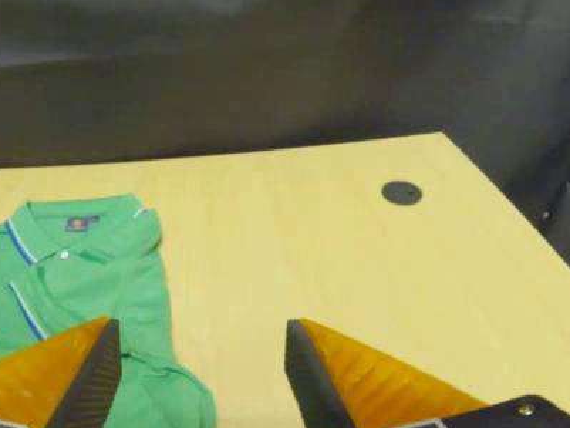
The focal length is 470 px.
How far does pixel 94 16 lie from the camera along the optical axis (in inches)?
18.80

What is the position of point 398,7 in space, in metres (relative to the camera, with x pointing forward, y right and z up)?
(0.545, 0.165, 0.305)

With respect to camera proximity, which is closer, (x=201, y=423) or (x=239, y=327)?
(x=201, y=423)

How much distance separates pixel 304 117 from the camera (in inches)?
25.47

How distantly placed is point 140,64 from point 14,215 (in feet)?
0.91

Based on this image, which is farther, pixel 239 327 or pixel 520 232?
pixel 520 232

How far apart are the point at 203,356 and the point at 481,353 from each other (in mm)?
244

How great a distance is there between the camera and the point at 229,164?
633 mm

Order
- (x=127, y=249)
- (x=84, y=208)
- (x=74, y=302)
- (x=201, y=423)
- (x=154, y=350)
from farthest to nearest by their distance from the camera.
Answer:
(x=84, y=208) > (x=127, y=249) > (x=74, y=302) > (x=154, y=350) > (x=201, y=423)

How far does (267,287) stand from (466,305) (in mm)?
199

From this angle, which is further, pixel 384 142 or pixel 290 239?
pixel 384 142

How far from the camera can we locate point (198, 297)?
1.411 feet

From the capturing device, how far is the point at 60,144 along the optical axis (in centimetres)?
59.5

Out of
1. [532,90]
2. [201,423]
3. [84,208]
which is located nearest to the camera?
[201,423]

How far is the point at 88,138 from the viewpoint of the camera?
0.60 metres

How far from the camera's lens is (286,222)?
530mm

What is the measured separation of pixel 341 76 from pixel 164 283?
1.299ft

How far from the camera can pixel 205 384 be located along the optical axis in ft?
1.15

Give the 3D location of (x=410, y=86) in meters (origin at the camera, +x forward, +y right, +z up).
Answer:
(0.637, 0.192, 0.206)

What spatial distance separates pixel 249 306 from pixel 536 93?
623 mm

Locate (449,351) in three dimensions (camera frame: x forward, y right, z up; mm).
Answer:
(377, 150, -146)

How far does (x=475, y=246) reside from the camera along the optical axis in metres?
0.49

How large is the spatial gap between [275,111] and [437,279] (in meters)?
0.35
